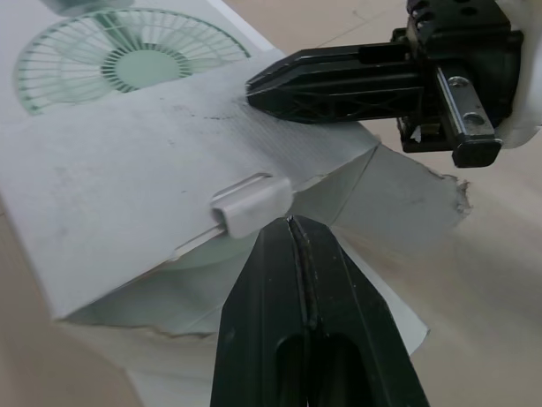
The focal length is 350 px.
Need depth of pixel [421, 55] from the camera. About 13.8 cm
Which sits further from the lens, pixel [309, 290] or pixel [100, 7]? Pixel [100, 7]
distance from camera to pixel [62, 56]? About 16.9 cm
Which one is more distant from the lens: pixel [123, 7] or pixel [493, 75]? Pixel [123, 7]
